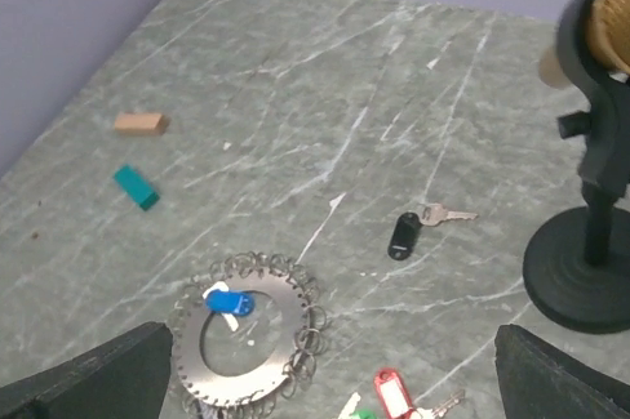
Aligning the TCP with the red-tagged key at (393, 393) requires a shift to the right.
The gap between the jaw tips and the blue key at (222, 302) is about 41.1 centimeters.
Measured along the approach axis, the fingertips are short of the red-tagged key at (393, 393) by 12.8 centimeters.
